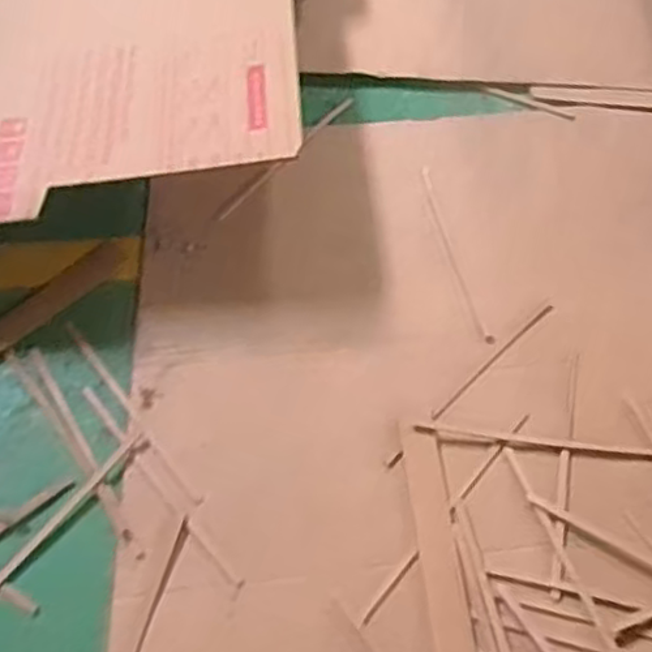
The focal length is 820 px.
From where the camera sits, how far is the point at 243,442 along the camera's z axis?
766 millimetres

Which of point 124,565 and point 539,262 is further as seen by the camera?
point 539,262

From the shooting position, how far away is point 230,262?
87.5cm

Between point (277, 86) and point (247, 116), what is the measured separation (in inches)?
1.86

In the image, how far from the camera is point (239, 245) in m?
0.89

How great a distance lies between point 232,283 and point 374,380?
0.611 ft

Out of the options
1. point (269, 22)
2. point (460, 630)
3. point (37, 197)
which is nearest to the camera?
point (460, 630)

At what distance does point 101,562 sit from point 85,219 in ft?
1.23

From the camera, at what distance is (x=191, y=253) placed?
88.8 cm

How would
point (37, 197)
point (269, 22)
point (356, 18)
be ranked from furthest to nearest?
point (356, 18) > point (269, 22) > point (37, 197)

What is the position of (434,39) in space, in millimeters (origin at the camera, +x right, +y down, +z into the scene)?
(149, -393, 1075)

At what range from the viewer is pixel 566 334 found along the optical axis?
79.6 centimetres

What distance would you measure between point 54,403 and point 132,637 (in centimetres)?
23.0

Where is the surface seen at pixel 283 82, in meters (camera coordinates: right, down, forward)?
(-0.043, -0.250, 0.822)

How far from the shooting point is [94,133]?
0.83 meters

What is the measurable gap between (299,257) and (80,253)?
0.24 m

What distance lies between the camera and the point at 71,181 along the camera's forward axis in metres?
0.80

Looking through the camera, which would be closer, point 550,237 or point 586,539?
point 586,539

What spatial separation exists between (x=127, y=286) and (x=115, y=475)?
205 mm

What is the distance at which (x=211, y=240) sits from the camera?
2.934 ft

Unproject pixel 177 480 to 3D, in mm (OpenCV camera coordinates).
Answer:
(-126, 131, 749)

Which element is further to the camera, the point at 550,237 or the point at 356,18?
the point at 356,18

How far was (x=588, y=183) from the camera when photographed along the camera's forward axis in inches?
35.44
